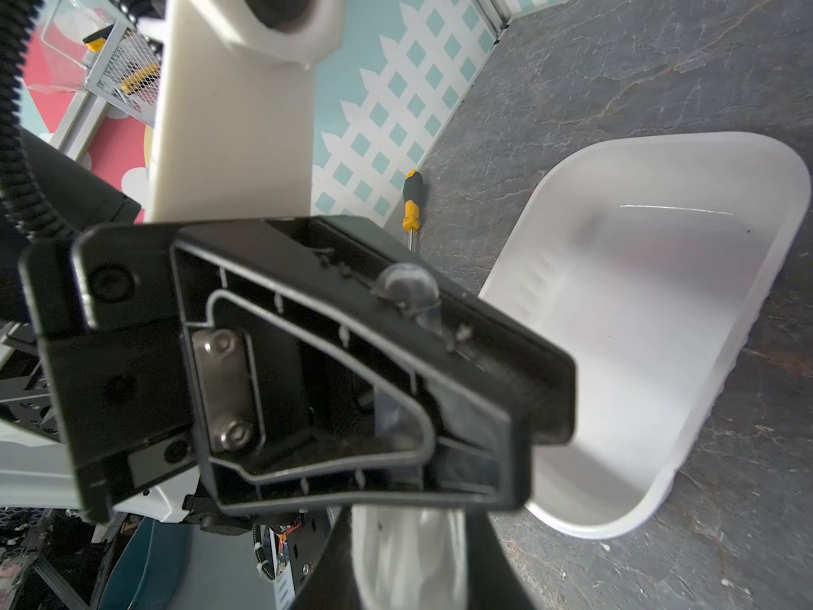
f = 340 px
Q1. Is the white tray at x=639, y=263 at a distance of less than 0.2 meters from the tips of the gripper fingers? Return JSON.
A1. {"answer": false}

